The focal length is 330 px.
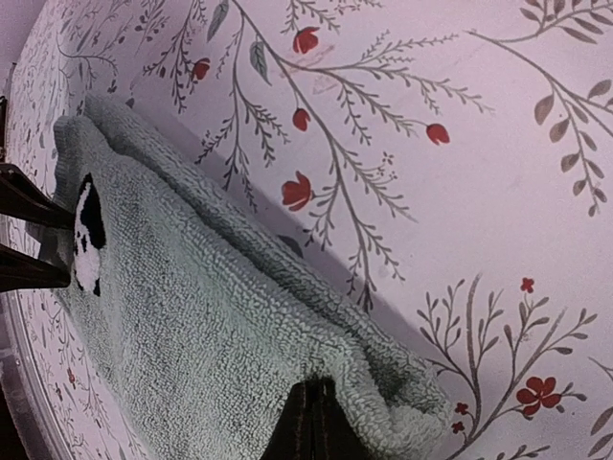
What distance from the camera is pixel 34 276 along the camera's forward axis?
0.142 m

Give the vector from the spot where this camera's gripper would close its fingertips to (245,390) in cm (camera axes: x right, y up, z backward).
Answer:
(-2.2, -0.2, -0.6)

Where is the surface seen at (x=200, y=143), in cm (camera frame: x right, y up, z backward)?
(-4.4, 3.4, -12.5)

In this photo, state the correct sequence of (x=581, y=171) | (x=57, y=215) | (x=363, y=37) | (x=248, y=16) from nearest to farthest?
(x=581, y=171), (x=363, y=37), (x=248, y=16), (x=57, y=215)

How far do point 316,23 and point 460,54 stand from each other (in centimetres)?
5.2

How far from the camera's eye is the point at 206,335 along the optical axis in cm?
10.5

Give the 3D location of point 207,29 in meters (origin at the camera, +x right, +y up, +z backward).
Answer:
(-0.047, 0.093, -0.128)

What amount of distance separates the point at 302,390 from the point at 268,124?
0.284 feet

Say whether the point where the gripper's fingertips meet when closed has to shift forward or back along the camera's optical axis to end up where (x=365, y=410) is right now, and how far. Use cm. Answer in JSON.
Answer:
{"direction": "back", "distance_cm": 1.9}

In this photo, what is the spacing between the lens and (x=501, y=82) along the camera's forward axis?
7.4 cm

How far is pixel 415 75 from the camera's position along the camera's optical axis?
0.086 meters

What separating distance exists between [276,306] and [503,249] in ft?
0.210

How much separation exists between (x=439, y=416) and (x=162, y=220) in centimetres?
11.2

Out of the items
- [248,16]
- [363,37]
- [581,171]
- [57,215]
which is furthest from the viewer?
[57,215]

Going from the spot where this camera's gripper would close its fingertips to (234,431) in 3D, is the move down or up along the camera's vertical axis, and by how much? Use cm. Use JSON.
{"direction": "down", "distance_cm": 2.2}

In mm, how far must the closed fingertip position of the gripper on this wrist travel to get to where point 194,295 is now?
51

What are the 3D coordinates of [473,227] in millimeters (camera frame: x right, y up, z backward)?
(44, 0, -79)

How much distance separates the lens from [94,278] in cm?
13.6

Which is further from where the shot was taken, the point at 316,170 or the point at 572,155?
the point at 316,170

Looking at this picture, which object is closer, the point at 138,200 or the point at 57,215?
the point at 138,200

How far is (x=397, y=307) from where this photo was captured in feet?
0.289

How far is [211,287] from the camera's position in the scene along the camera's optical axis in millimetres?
102

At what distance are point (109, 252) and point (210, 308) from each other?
61 millimetres

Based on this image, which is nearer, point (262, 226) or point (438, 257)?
point (438, 257)

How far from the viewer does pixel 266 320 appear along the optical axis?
3.61 inches

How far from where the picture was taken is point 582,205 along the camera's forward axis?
0.064 m
